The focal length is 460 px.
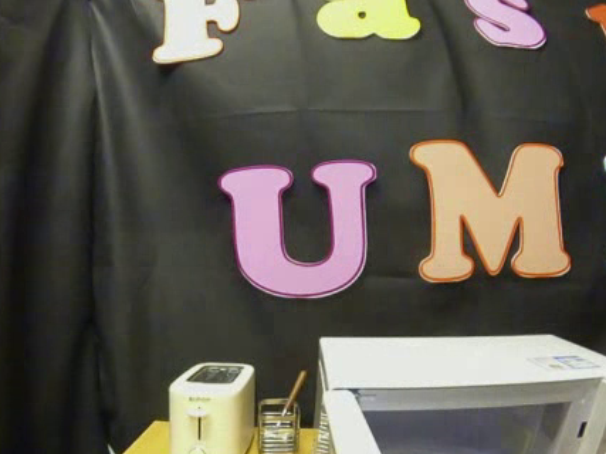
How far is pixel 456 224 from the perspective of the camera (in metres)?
0.878

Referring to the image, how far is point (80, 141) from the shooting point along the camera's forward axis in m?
0.883

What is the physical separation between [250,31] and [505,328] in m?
0.897

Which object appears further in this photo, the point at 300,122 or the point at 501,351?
the point at 300,122

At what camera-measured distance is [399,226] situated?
89.2 centimetres

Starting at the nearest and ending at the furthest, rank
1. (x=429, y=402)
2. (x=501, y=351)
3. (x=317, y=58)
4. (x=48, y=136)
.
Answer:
(x=429, y=402) < (x=501, y=351) < (x=48, y=136) < (x=317, y=58)

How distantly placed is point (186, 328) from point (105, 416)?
0.303m

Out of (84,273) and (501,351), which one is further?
(84,273)

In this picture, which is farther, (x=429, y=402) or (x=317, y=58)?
(x=317, y=58)

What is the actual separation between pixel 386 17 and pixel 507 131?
390 mm

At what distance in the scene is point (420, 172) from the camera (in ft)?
2.974

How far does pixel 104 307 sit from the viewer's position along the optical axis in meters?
0.878

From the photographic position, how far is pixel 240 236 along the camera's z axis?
913mm

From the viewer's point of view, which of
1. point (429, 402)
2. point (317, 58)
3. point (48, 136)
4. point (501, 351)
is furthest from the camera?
point (317, 58)

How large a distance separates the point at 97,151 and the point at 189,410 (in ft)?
2.215

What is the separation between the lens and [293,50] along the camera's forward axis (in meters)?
0.962

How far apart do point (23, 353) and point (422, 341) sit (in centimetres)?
66.2

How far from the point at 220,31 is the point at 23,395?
983 millimetres

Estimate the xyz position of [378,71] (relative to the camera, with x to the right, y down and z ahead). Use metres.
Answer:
(0.186, -0.387, 0.945)

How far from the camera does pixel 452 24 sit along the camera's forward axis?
94.2 cm

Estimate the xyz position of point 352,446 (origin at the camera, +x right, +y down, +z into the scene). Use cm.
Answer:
(4.6, 17.4, 29.4)

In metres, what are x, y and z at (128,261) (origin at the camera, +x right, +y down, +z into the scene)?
(-0.365, 0.079, 0.898)

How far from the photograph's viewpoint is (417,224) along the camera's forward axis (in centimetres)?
89.1
